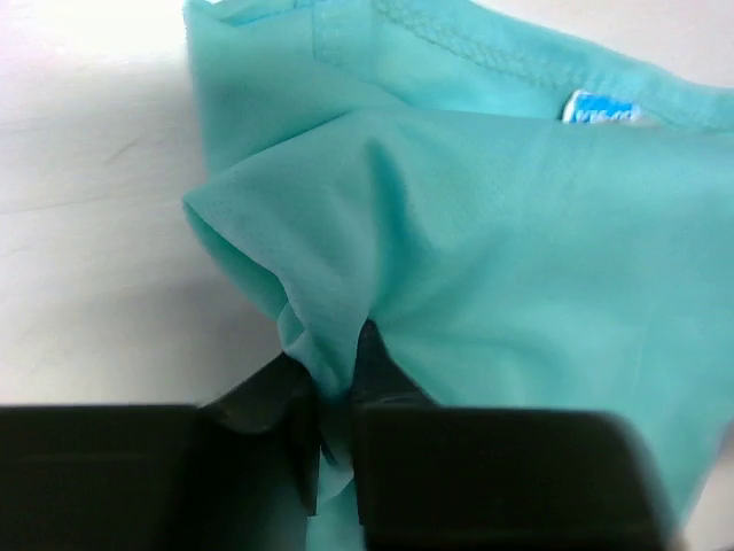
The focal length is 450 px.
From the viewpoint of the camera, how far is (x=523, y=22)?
0.13m

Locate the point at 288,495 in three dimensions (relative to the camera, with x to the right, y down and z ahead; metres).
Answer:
(-0.010, 0.030, 0.063)

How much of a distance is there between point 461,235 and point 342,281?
4.3cm

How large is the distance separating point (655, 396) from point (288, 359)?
18.5cm

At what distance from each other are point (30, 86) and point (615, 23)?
15.9 cm

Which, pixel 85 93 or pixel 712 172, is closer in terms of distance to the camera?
pixel 85 93

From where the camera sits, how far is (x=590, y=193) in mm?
153

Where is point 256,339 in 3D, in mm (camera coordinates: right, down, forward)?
(-33, 19, 147)

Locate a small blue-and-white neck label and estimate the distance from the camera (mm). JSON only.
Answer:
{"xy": [602, 109], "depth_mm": 147}

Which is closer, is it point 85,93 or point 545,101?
point 85,93

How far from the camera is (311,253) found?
11.9cm

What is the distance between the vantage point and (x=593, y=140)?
14.8 cm

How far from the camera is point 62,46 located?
0.10m

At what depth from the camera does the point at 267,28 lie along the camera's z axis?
0.11 m

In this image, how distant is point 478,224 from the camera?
0.462 feet

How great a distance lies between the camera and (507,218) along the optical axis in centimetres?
14.5

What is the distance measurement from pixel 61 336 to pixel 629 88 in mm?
193

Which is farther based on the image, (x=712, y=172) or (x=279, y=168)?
(x=712, y=172)
